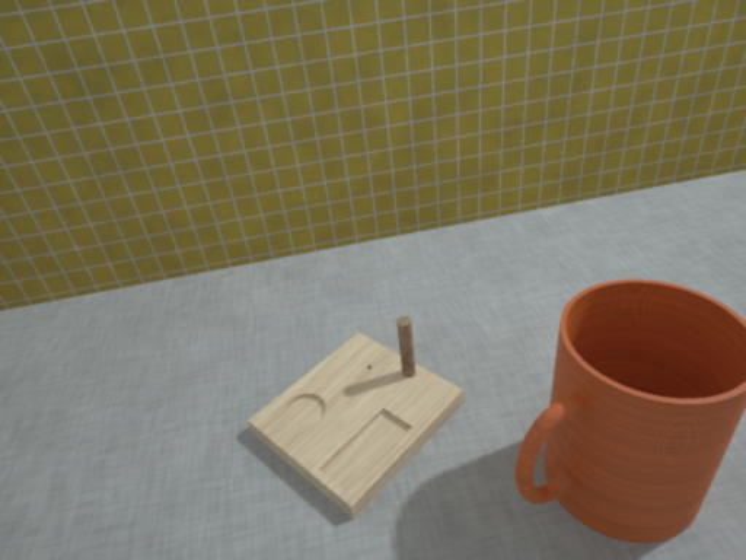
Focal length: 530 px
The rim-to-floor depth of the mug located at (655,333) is 5 inches.
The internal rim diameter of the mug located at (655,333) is 4 inches.
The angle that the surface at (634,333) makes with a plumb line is 0°.
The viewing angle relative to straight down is 54°.
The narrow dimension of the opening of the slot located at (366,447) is 1 inch.
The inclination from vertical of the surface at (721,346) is 0°.
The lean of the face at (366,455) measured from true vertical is 89°.
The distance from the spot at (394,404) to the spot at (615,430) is 7 inches.
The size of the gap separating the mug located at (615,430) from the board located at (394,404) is 3 inches.
